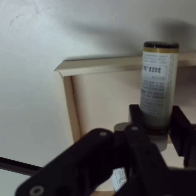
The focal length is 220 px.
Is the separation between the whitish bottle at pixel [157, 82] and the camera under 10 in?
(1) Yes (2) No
1
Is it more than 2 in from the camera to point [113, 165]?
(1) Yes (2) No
1
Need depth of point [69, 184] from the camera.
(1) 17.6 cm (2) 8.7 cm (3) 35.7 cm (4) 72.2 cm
2
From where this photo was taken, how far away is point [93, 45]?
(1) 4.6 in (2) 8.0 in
2
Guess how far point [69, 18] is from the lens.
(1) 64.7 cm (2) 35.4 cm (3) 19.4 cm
3
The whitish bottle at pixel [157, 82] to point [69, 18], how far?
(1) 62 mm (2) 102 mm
2
